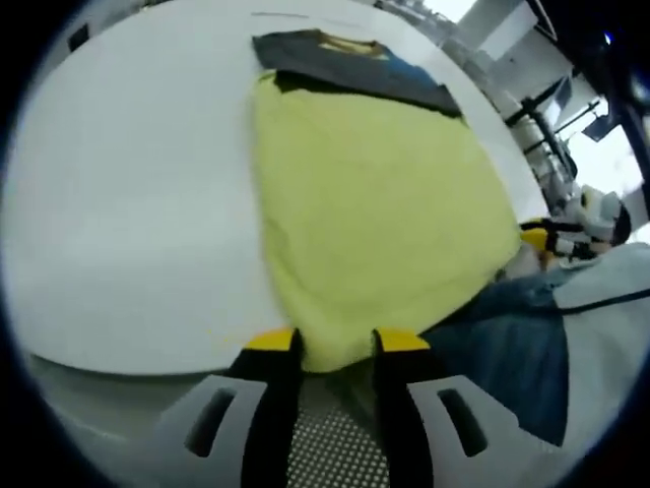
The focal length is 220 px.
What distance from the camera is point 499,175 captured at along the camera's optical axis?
11.27 inches

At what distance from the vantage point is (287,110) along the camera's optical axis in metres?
0.166

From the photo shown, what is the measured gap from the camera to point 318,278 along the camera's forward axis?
13.4 cm

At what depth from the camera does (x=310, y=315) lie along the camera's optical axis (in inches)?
4.88

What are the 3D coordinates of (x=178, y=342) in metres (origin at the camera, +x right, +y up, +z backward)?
(-0.096, -0.064, -0.095)

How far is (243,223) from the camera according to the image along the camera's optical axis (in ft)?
0.429

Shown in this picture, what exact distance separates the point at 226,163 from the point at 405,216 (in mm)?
148

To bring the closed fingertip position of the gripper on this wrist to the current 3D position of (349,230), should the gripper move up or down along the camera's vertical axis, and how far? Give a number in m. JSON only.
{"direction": "up", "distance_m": 0.055}

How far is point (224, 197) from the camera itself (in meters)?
0.131

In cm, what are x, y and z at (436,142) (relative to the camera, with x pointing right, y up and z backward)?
(12.7, 11.8, -23.0)

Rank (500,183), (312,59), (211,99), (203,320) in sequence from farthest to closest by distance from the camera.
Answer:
(500,183) → (312,59) → (211,99) → (203,320)

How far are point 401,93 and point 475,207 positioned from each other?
0.600 ft

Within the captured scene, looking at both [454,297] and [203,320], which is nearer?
[203,320]

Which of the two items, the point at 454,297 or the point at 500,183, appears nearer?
the point at 454,297

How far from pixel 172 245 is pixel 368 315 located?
0.453 feet

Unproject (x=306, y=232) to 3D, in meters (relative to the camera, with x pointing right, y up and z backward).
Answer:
(-0.019, 0.003, -0.140)

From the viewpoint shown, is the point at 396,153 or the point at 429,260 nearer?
the point at 429,260

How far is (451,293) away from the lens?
0.165 m

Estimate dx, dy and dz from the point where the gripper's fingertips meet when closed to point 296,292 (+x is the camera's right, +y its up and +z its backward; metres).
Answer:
(-0.021, 0.017, -0.002)

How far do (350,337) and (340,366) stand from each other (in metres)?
0.020

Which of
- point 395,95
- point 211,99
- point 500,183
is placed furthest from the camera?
point 500,183

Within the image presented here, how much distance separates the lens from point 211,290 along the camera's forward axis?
0.370ft

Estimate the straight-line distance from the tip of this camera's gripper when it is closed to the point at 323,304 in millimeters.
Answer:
11

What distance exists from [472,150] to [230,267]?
0.352m

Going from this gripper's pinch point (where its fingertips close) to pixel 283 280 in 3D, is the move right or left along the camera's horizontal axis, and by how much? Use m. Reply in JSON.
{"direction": "left", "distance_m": 0.028}

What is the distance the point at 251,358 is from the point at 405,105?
308mm

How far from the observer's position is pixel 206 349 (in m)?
0.100
